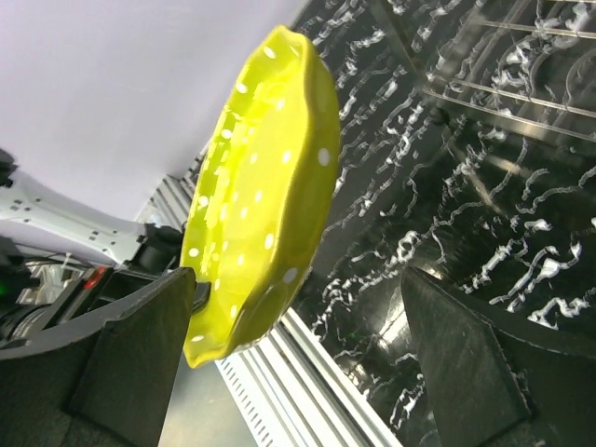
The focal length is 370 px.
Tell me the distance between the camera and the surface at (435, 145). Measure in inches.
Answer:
19.6 inches.
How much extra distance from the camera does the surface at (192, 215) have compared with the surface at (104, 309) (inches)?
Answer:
7.7 inches.
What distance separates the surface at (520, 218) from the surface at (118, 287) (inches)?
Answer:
16.1 inches.
